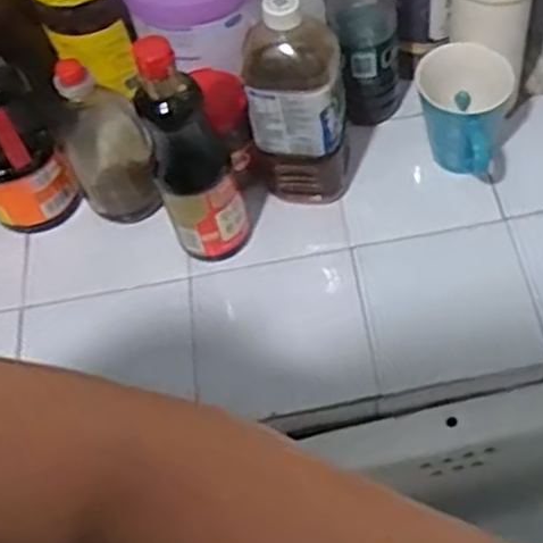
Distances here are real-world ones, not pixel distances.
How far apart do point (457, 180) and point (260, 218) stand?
195 mm

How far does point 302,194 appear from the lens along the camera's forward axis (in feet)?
2.696

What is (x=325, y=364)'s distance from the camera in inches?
30.51

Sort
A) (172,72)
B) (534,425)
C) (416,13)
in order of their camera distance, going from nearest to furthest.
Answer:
1. (172,72)
2. (534,425)
3. (416,13)

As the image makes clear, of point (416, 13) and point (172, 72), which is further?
point (416, 13)

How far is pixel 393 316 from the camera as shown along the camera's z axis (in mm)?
777

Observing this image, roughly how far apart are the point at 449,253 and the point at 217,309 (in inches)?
8.63

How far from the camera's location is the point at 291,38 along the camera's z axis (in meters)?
0.700

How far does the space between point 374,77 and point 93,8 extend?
0.881ft

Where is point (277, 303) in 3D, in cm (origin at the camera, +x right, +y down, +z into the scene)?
(0.8, 2.9, 79.3)

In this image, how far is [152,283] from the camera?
80.7 cm

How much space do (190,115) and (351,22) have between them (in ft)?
0.651

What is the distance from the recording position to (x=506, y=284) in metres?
0.758

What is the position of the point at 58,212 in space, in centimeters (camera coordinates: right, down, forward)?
(-19.8, -5.8, 84.2)

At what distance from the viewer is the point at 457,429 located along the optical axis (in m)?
0.729

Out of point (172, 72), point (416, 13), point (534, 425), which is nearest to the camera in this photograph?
point (172, 72)

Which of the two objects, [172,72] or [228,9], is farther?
[228,9]

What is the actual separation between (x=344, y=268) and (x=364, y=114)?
167 mm

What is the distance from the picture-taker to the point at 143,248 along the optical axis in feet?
2.723

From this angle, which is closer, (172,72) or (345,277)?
(172,72)

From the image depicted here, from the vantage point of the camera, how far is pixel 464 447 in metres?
0.729

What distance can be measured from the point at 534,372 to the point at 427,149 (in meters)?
0.249

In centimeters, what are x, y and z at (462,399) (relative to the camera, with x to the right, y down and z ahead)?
(16.6, 11.0, 73.1)
